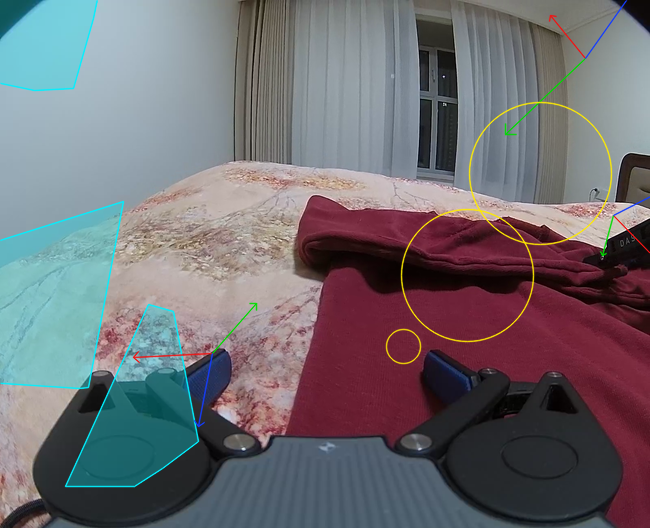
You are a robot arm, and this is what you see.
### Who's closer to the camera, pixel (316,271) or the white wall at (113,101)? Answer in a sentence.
Pixel (316,271) is nearer.

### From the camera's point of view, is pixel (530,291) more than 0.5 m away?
No.

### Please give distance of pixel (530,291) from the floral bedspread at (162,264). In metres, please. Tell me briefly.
Around 0.296 m.

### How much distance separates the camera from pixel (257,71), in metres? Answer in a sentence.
Pixel (257,71) sits about 2.206 m away.

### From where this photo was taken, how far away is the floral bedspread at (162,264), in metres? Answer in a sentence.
It's roughly 0.219 m from the lens.

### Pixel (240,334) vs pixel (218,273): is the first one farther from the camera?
No.

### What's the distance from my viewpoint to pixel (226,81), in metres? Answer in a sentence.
I'd say 2.065 m.

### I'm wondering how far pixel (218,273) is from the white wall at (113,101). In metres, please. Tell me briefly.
Close to 1.605 m.

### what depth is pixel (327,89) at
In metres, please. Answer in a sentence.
It's roughly 2.262 m from the lens.

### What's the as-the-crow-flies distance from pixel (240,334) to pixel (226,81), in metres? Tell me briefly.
approx 2.737 m

